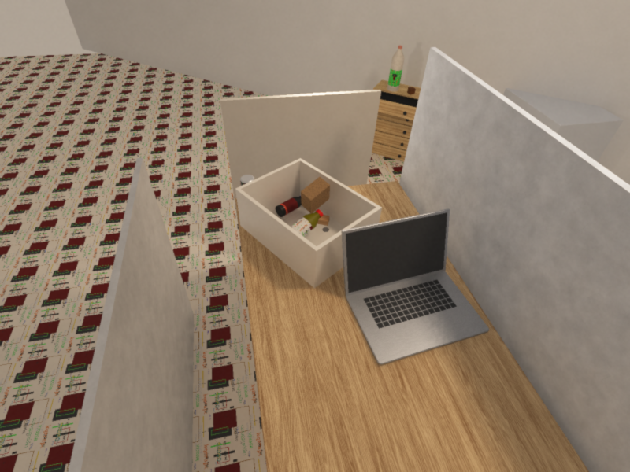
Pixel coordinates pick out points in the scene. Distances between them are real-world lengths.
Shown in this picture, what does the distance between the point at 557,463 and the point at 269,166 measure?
1.54m

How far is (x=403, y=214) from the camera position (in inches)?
58.05

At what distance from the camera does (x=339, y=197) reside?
135.1 centimetres

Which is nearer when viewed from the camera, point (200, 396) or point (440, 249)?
point (440, 249)

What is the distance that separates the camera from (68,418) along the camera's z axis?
158.1cm

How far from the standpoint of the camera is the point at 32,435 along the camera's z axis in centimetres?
152.8

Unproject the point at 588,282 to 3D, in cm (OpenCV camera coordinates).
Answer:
(58.4, 9.8, 79.7)

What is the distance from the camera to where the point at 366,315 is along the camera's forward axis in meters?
1.11

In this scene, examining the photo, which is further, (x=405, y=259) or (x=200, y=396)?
(x=200, y=396)

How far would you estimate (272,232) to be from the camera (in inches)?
48.30

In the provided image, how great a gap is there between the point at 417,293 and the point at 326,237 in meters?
0.38

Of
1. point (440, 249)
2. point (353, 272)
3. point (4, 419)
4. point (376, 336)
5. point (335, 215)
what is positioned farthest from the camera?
point (4, 419)

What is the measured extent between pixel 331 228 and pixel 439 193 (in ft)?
1.34

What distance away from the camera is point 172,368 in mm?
1358

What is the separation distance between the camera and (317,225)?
55.32 inches

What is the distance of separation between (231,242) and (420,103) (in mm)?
1454

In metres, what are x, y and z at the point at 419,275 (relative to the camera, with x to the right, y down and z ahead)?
(0.341, 0.130, 1.219)
